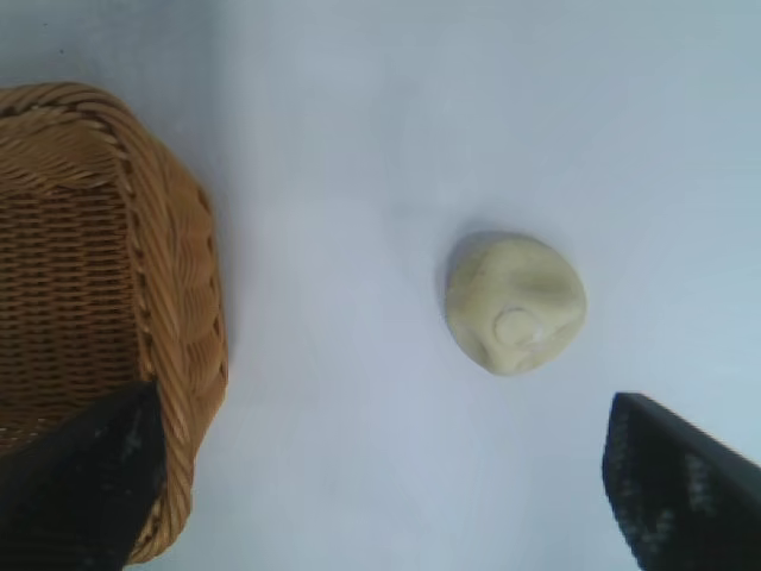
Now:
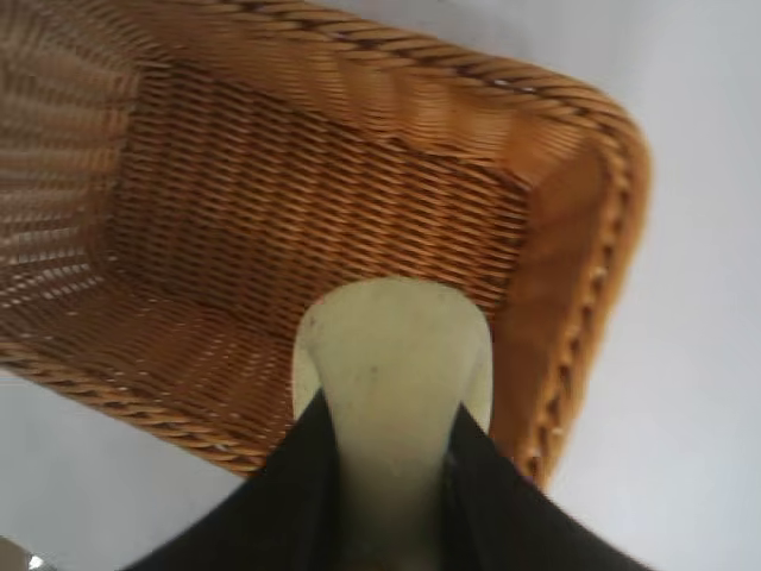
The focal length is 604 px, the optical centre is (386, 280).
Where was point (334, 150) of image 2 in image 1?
[25, 218]
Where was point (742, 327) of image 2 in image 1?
[413, 222]
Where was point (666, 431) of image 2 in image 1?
[398, 342]
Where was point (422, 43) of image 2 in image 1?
out of view
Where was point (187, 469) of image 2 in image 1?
out of view
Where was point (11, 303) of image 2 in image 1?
out of view
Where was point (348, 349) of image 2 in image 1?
out of view
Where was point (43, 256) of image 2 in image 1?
out of view
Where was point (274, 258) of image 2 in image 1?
[21, 332]
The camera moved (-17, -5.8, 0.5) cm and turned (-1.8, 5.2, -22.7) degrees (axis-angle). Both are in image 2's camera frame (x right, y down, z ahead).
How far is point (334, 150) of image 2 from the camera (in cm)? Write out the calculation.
Match in image 1: (25, 218)
Lens distortion: small
Without the rotation = (25, 218) rotated by (1.8, -5.2, 22.7) degrees = (5, 40)
Shift in x = 5 − 334 = -329 px
Pixels from centre = 5 − 386 = -381 px
Depth = (focal length × move right − pixels from centre × move ahead) / shift = (604 × (-17) − (-381) × 0.5) / (-329) = (-10268 − (-190.5)) / (-329) = -10077.5 / (-329) = 30.6 cm
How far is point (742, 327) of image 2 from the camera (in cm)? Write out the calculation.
Match in image 1: (413, 222)
Lens distortion: small
Without the rotation = (413, 222) rotated by (1.8, -5.2, 22.7) degrees = (384, 208)
Shift in x = 384 − 742 = -358 px
Pixels from centre = 384 − 386 = -2 px
Depth = (focal length × move right − pixels from centre × move ahead) / shift = (604 × (-17) − (-2) × 0.5) / (-358) = (-10268 − (-1)) / (-358) = -10267 / (-358) = 28.7 cm
